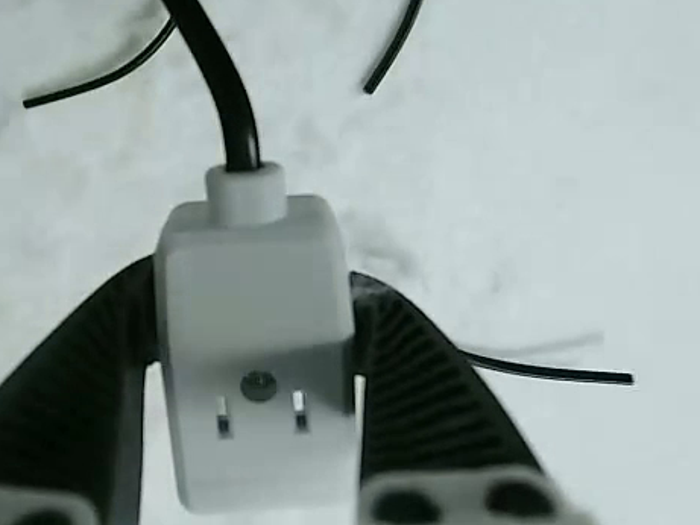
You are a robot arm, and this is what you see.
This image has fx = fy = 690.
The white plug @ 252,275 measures 32 mm across.
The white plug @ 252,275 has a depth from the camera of 113 mm.
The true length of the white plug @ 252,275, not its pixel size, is 57 mm.
